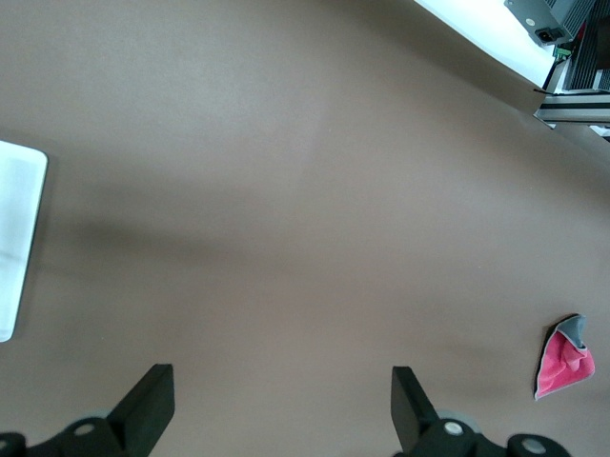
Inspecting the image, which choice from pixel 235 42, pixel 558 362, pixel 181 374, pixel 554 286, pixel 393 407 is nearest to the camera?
pixel 393 407

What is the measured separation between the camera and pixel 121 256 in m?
0.481

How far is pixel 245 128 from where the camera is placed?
1.624ft

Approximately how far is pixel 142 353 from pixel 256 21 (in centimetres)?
48.0

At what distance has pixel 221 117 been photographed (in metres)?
0.479

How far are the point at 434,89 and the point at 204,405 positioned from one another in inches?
24.76

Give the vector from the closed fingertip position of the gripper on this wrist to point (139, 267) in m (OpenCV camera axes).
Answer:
(-0.216, -0.016, 0.330)

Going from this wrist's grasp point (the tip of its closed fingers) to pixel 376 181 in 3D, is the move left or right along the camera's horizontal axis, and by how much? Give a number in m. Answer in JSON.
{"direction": "right", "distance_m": 0.120}

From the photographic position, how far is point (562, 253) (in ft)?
2.768

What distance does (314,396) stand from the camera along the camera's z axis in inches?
26.71

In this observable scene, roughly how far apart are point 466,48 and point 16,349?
2.553ft

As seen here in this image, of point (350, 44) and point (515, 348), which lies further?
point (515, 348)

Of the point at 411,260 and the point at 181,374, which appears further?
the point at 411,260

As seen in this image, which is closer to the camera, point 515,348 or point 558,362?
point 515,348

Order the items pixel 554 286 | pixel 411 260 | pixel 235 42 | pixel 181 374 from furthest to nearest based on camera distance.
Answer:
pixel 554 286
pixel 411 260
pixel 181 374
pixel 235 42

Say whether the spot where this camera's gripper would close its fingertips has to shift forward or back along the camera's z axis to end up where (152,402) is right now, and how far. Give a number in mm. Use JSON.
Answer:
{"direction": "back", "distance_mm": 34}

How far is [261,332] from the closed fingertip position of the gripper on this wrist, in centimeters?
44.8

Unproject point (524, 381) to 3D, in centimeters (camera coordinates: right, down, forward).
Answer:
(55.5, 38.1, 93.7)

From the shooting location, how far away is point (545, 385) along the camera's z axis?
3.158 feet

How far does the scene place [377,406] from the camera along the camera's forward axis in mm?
752

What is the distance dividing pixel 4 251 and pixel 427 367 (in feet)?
2.451

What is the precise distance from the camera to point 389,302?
2.236 feet

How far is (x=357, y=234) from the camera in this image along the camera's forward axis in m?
0.613

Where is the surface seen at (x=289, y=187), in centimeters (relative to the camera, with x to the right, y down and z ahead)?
(-2.7, -6.7, 54.3)

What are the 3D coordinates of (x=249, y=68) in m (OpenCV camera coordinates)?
(-0.076, -0.213, 0.475)

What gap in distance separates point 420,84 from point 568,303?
27.85 inches

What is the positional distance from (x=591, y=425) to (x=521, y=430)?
13.56 inches
